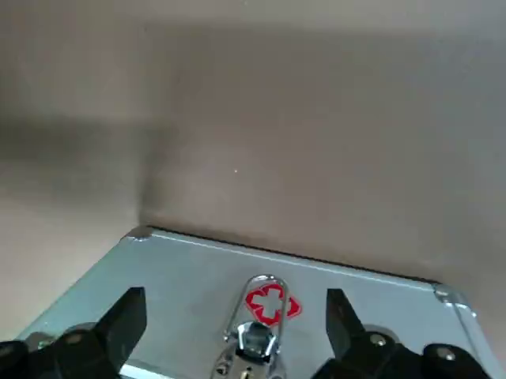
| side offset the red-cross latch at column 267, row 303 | 1.6 centimeters to the right |
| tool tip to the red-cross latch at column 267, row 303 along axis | 2.6 centimeters |
